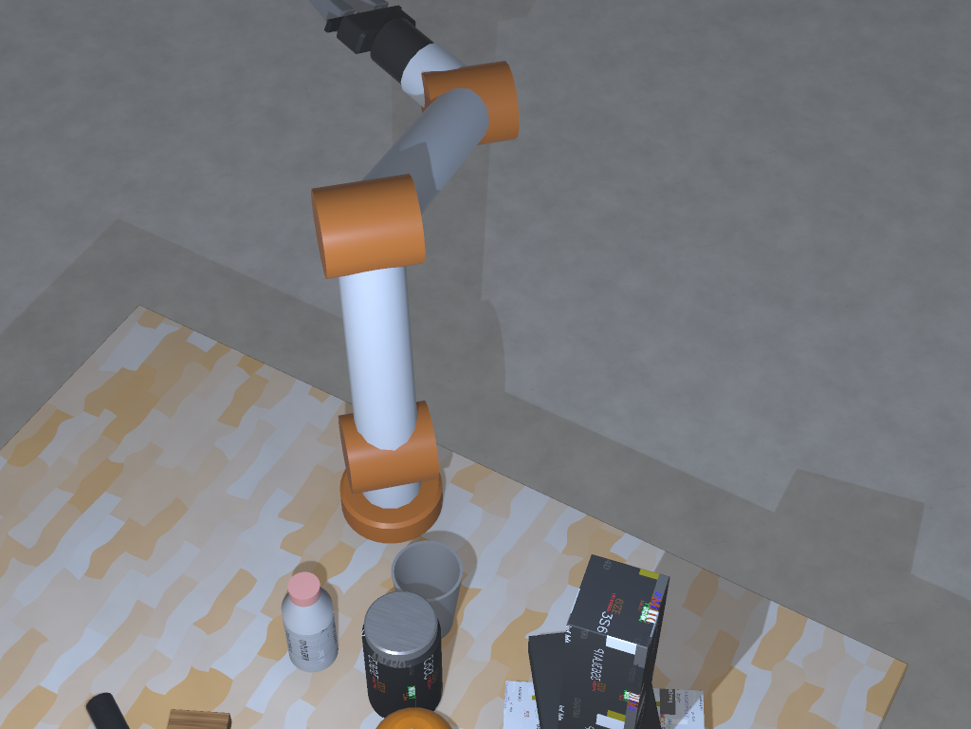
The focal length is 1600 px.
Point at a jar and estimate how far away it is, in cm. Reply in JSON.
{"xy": [402, 653], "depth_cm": 143.1}
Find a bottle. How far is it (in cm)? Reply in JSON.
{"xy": [309, 624], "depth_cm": 150.1}
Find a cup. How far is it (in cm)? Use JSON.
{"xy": [430, 577], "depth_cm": 159.0}
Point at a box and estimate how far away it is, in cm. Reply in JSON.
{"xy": [612, 646], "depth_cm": 128.4}
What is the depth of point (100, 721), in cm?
150.5
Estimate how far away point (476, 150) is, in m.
2.965
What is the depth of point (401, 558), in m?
1.549
